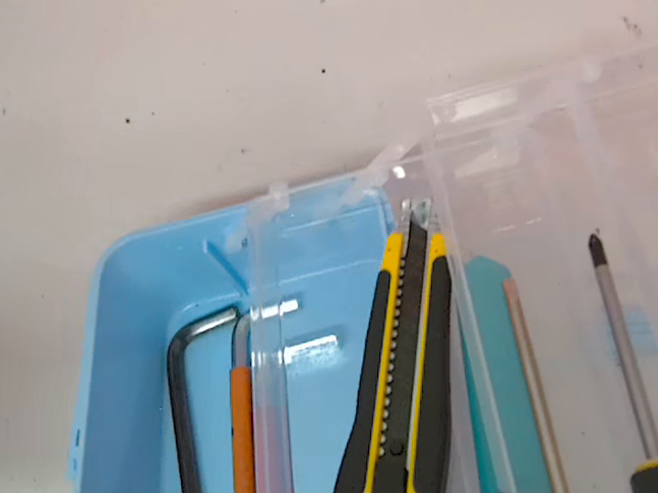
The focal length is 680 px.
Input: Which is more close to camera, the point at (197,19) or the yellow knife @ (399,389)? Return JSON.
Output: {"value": "yellow knife @ (399,389)"}
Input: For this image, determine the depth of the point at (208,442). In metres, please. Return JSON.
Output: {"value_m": 0.376}
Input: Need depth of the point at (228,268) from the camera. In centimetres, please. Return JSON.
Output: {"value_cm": 38.2}
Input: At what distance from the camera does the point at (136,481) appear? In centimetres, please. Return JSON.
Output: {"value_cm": 35.9}
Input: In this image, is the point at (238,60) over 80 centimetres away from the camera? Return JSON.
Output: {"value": false}
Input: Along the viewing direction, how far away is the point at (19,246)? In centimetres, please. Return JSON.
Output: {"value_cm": 47.8}
